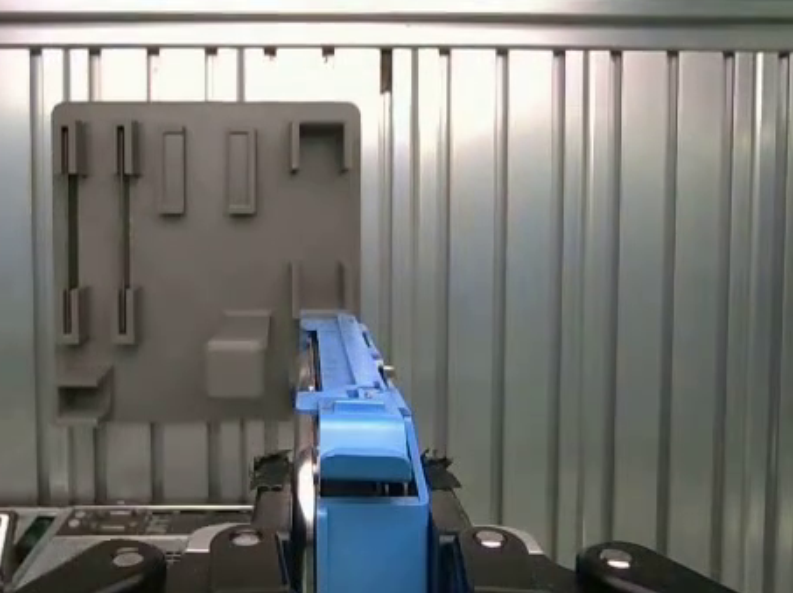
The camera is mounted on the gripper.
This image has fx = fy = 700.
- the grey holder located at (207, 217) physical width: 20 centimeters
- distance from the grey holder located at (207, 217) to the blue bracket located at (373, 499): 35 centimeters
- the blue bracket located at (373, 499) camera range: 13 centimeters
